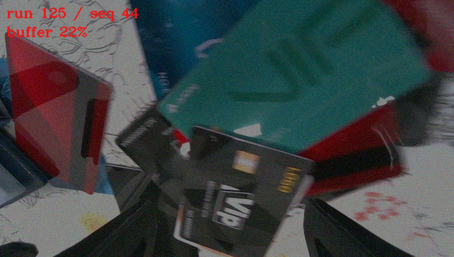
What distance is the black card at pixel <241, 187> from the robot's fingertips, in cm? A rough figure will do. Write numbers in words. two centimetres
